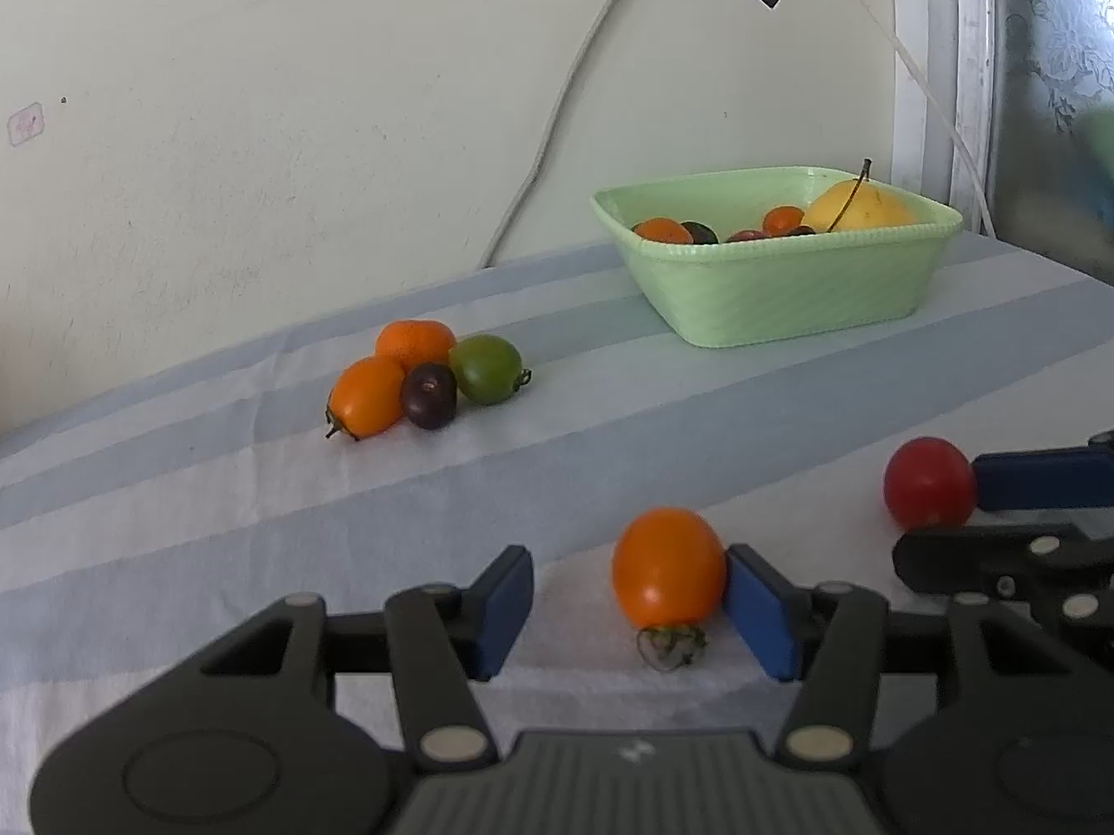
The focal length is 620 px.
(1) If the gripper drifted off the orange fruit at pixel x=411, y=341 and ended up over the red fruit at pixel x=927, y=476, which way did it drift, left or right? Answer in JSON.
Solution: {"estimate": "right"}
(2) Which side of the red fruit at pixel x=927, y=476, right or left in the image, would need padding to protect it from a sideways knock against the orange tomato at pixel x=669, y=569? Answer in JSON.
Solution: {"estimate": "left"}
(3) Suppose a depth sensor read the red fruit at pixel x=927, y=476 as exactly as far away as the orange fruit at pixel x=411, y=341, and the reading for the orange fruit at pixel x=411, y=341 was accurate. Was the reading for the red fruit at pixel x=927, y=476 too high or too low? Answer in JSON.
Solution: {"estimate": "too high"}
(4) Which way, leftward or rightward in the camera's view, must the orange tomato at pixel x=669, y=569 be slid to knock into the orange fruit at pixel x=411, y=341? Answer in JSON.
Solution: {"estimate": "leftward"}
